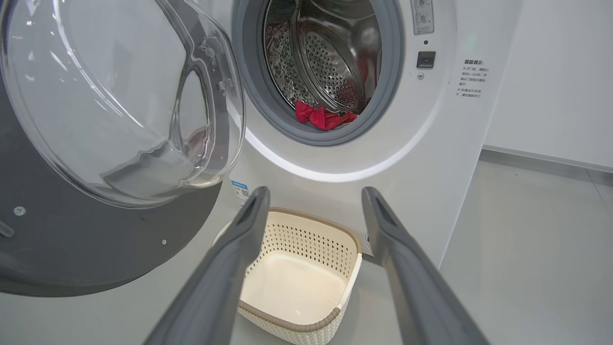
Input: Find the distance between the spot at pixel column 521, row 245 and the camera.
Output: Estimated at 55.8 cm.
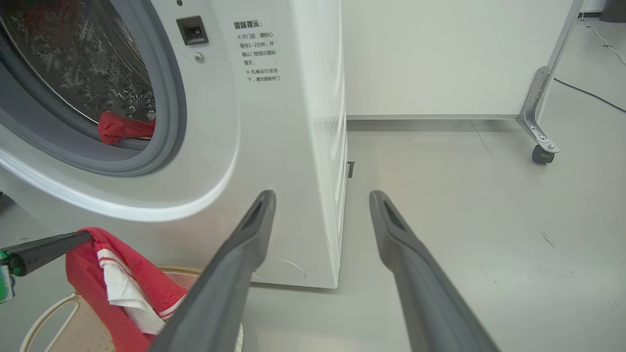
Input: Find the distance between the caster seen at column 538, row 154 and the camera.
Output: Estimated at 64.9 cm.
